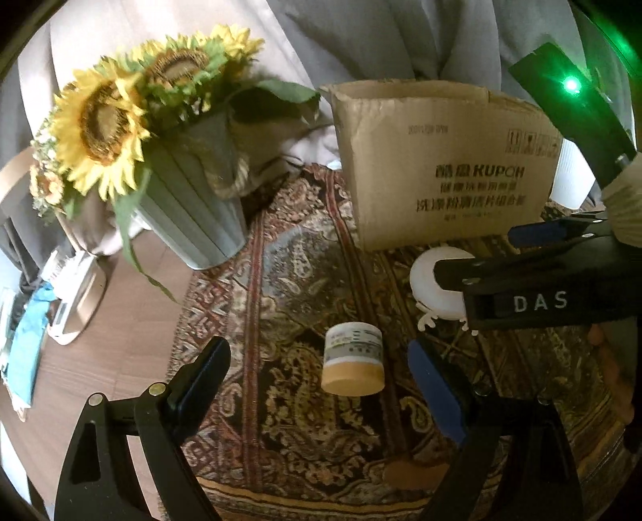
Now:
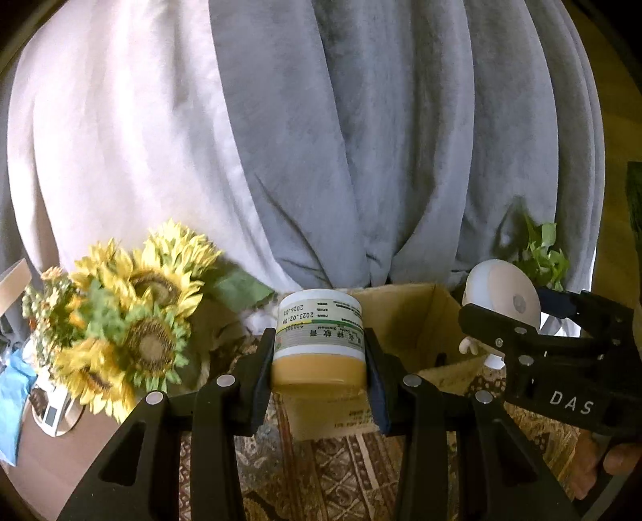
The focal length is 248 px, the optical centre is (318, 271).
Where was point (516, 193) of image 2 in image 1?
[544, 32]
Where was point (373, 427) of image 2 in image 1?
[461, 223]
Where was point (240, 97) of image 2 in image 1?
out of view
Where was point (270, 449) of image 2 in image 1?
[331, 268]
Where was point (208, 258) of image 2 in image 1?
[248, 41]
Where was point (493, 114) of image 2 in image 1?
out of view
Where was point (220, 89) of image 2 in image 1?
out of view
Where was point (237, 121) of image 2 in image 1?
out of view
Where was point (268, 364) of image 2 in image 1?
on the gripper
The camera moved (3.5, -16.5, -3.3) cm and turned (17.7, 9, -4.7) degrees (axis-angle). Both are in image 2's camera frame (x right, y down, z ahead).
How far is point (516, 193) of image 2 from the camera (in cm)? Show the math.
In image 1: (544, 32)
Lens distortion: too large to triangulate
Estimated depth ≈ 28.4 cm
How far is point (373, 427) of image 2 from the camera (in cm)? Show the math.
In image 1: (461, 223)
Lens distortion: too large to triangulate
Estimated depth ≈ 26.3 cm
